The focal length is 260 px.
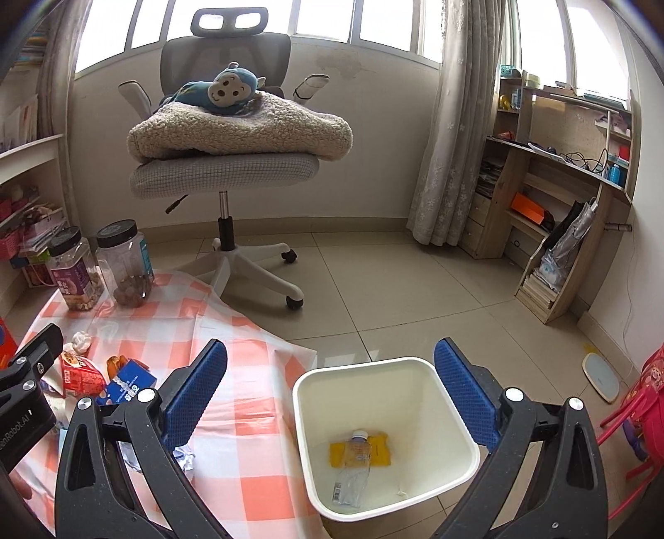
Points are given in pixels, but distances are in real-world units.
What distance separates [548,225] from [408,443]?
1.344 metres

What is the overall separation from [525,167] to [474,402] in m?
1.647

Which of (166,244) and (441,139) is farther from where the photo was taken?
(166,244)

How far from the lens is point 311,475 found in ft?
0.727

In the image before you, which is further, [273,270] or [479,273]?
[479,273]

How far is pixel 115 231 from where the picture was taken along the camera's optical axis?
34.8 cm

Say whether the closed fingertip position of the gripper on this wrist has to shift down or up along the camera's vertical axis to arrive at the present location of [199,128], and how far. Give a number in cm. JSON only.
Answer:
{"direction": "up", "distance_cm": 33.6}

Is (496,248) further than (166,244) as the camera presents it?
Yes

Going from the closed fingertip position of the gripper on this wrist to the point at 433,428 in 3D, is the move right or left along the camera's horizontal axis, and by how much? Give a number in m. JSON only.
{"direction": "right", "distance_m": 0.164}

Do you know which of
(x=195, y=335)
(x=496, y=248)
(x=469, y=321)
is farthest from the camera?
(x=496, y=248)

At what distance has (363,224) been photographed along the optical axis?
58.33 inches

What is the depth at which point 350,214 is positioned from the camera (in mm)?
1445

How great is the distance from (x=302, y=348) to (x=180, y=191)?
40.9cm

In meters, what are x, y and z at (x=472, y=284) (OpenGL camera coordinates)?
(0.688, -0.065, -1.121)

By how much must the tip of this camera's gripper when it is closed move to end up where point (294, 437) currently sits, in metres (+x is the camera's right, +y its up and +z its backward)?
(-0.050, -0.180, -0.150)

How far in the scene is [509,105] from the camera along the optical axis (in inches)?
43.92

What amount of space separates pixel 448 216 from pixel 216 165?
117.1 cm

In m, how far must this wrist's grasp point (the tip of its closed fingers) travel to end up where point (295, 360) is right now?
0.340

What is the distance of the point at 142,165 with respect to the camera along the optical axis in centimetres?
43.4

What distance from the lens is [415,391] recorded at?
0.390 meters

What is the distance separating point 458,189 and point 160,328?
1.370m

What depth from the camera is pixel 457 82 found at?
2.835 feet

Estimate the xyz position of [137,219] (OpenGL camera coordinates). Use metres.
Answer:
(-1.068, 0.280, -1.085)

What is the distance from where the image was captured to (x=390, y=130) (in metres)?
1.226

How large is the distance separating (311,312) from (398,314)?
31.2cm

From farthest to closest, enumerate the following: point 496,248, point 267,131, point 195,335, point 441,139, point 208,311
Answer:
point 496,248, point 441,139, point 267,131, point 208,311, point 195,335

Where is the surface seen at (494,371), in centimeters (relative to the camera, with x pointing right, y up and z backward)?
(53.8, -33.1, -67.3)
